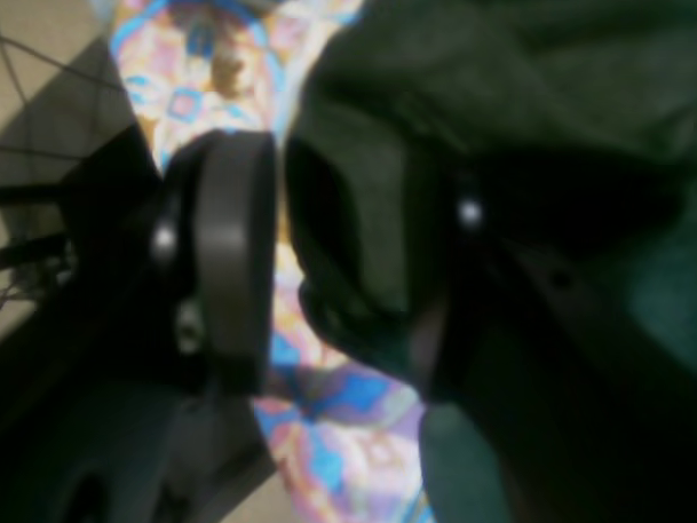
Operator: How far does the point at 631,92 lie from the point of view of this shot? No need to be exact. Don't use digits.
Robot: fifteen centimetres
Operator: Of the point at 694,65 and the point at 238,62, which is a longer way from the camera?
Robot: the point at 238,62
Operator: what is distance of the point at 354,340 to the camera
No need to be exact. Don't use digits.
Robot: twenty centimetres
